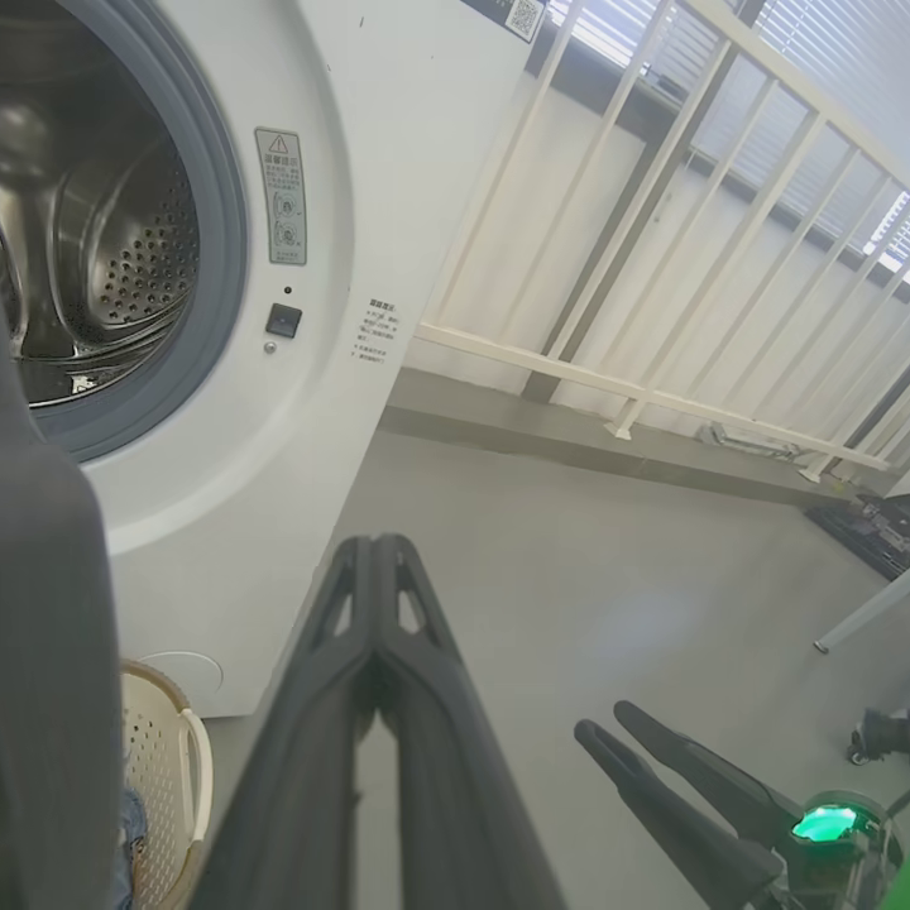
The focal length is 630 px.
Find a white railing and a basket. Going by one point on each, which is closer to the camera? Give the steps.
White railing: pixel (851, 330), depth ~ 171.4 cm
Basket: pixel (166, 734), depth ~ 52.8 cm
Comparison: 52.8 < 171.4
Answer: basket
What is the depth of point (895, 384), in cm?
192.4
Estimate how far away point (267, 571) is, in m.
0.551
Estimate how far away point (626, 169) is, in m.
1.342
